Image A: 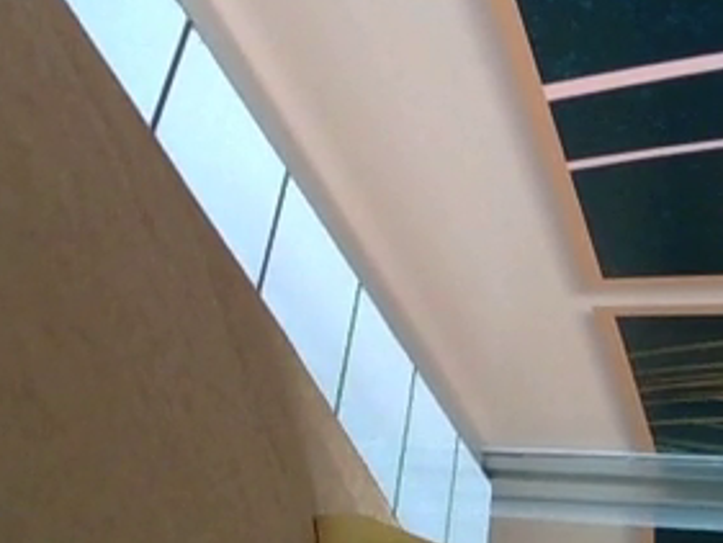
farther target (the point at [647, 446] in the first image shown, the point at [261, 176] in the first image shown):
The point at [647, 446] in the first image shown.
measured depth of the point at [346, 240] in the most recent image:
53 centimeters.
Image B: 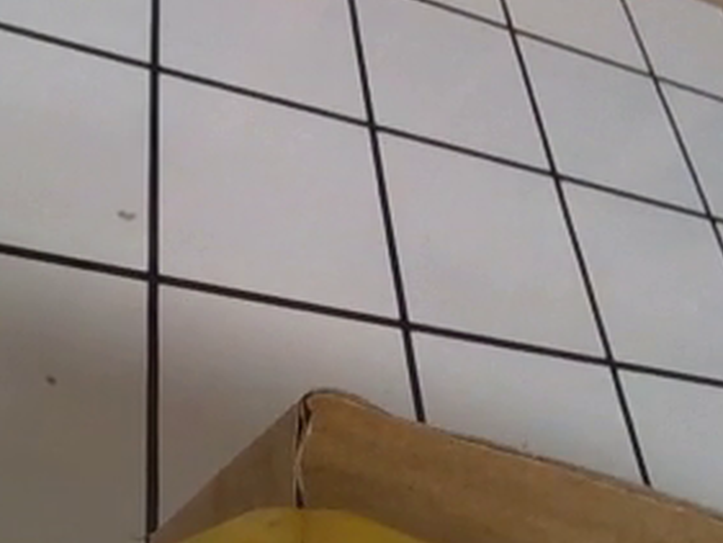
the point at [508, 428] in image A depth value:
79 centimeters.
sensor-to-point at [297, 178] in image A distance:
48 centimeters.
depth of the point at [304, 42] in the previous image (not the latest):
44 centimeters.
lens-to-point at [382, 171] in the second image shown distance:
43 centimeters.
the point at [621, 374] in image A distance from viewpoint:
68 centimeters.
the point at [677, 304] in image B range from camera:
48 centimeters.
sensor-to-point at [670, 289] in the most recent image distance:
48 centimeters.
